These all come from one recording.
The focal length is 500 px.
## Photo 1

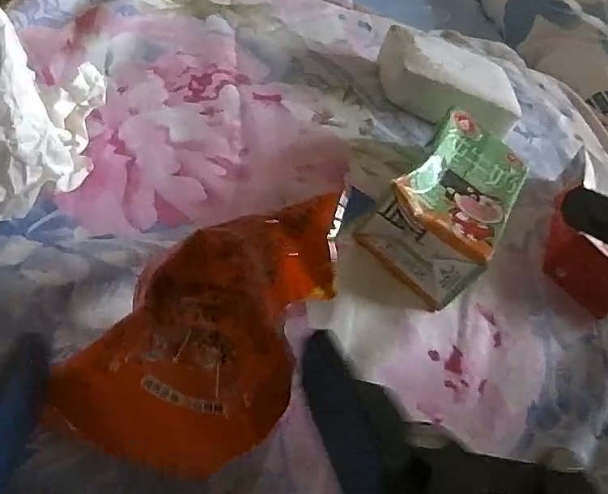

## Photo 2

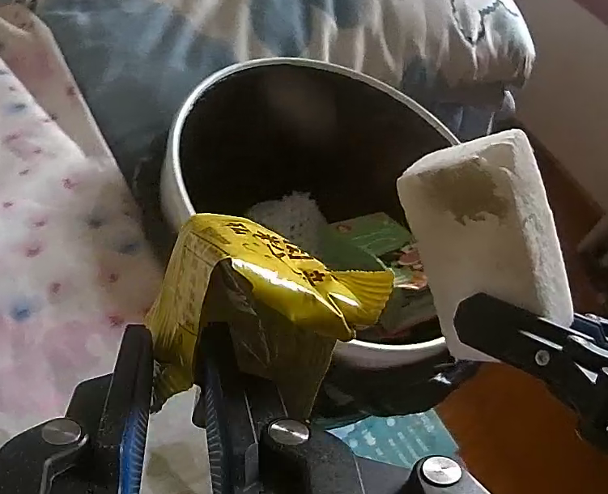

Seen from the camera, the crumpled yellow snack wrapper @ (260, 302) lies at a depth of 96 mm.
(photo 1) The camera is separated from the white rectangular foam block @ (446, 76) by 247 mm.
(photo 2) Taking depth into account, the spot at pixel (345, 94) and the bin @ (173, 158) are 153 mm apart.
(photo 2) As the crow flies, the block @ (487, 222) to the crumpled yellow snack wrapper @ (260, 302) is 90 mm.
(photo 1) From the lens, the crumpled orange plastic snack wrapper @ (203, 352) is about 110 mm away.
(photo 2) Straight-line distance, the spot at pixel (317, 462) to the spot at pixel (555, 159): 1703 mm.
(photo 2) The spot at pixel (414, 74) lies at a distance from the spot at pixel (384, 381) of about 314 mm.
